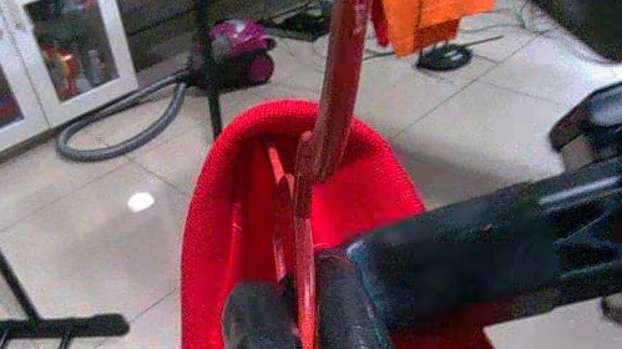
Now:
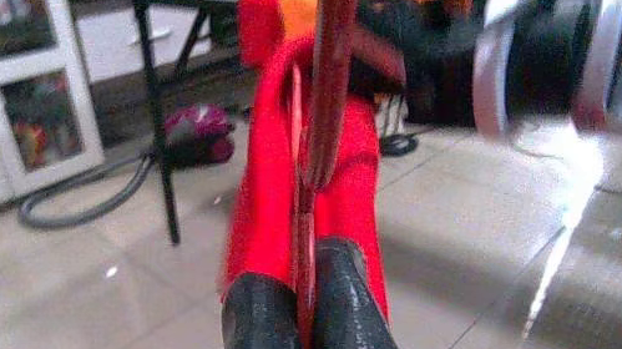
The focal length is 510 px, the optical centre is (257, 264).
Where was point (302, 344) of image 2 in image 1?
on the gripper
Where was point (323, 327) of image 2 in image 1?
on the gripper
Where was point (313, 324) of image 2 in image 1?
on the gripper
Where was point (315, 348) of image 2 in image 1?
on the gripper
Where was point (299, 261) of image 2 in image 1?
on the gripper
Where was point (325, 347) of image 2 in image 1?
on the gripper
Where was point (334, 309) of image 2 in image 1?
on the gripper
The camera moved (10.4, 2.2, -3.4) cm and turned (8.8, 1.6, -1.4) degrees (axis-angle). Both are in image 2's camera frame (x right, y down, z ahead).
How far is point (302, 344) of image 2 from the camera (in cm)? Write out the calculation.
In image 1: it moves with the camera, so can't triangulate
Estimated depth ≈ 7.6 cm
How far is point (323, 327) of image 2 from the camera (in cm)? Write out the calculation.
In image 1: it moves with the camera, so can't triangulate
Estimated depth ≈ 7.5 cm
